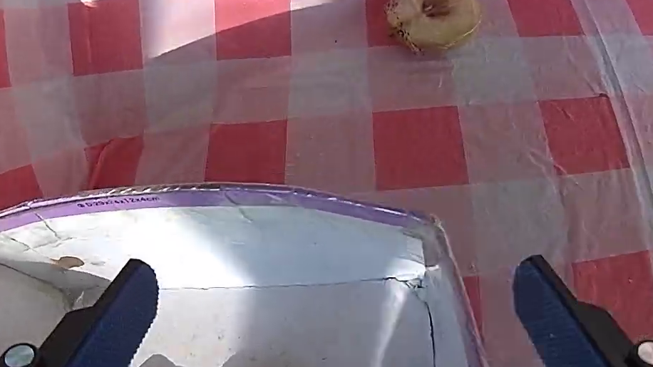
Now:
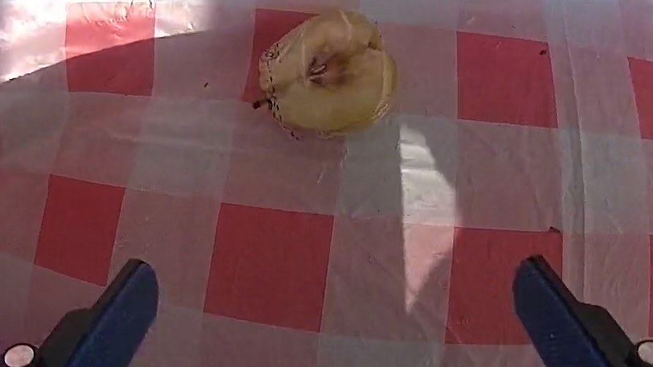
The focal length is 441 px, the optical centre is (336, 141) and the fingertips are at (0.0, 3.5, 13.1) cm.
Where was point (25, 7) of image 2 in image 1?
out of view
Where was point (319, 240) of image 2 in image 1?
[451, 123]
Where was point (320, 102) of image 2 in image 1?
[437, 26]
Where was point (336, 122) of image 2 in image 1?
[451, 37]
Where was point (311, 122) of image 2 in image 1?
[434, 39]
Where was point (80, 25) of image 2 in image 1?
[228, 4]
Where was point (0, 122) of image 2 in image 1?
[148, 96]
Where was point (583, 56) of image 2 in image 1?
out of view
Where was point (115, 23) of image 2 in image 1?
[257, 1]
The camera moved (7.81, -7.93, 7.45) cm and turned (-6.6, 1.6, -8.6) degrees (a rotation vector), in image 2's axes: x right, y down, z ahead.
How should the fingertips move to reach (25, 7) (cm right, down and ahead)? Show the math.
In image 1: out of view, so can't triangulate
Depth by eye ~ 20.3 cm
Right of the camera ~ -18.4 cm
Down from the camera ~ -7.9 cm
From the fingertips = (right, down, depth) - fingertips = (-18.4, -7.9, 20.3) - (0.0, 3.5, 13.1) = (-18.4, -11.4, 7.2) cm
Would the fingertips close on that exact spot? no
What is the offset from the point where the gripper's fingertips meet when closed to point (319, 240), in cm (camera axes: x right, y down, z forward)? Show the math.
In image 1: (451, 123)
Lens distortion: small
Corrected for the turn = (451, 123) rotated by (6.6, -1.6, 8.6) degrees = (444, 89)
Parallax in y = 89 - 240 = -151 px
Pixels from centre = 89 - 141 = -52 px
Depth = (focal length * move down - pixels from centre * move ahead) / parallax = (441 * (-7.93) - (-52) * 7.45) / (-151) = (-3497.13 - (-387.4)) / (-151) = -3109.73 / (-151) = 20.6 cm
Right of the camera = (x - centre x) * depth / focal length = (319 - 336) * 20.6 / 441 = -0.8 cm
Down from the camera = (y - centre y) * depth / focal length = (240 - 141) * 20.6 / 441 = 4.6 cm
From the fingertips = (right, down, depth) - fingertips = (-0.8, 4.6, 20.6) - (0.0, 3.5, 13.1) = (-0.8, 1.1, 7.5) cm
Would the fingertips close on that exact spot? no
